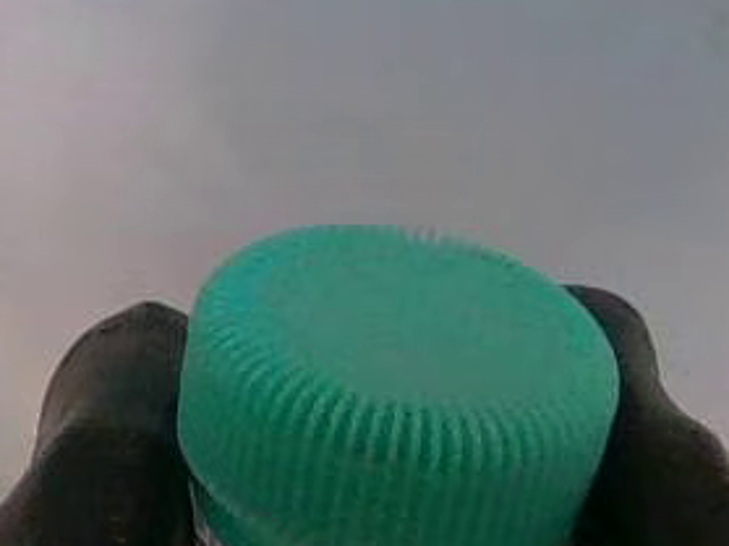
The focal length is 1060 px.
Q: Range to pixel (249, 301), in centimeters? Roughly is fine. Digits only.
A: 8
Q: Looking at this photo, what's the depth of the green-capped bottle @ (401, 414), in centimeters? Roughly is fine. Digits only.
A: 7
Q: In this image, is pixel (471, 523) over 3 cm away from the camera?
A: yes
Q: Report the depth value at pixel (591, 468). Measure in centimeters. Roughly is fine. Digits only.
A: 7
